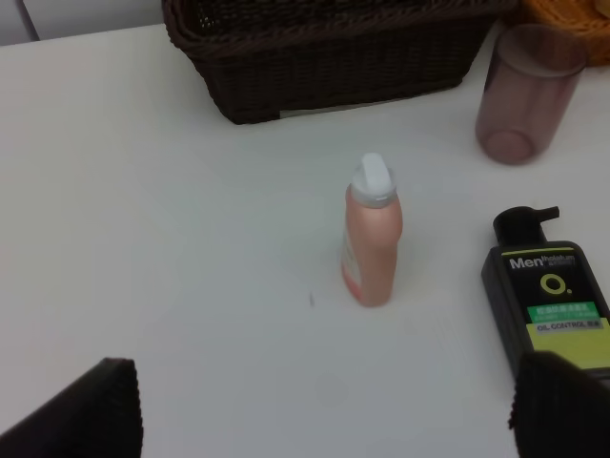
Looking at the gripper, is the cup off to its left or its right?
(A) left
(B) right
Answer:
(B)
Looking at the gripper, is the pump bottle @ (553, 291) off to its left or its right?
(A) left
(B) right
Answer:
(B)
Looking at the gripper, is the pink bottle @ (372, 239) off to its left or its right?
(A) left
(B) right
Answer:
(B)
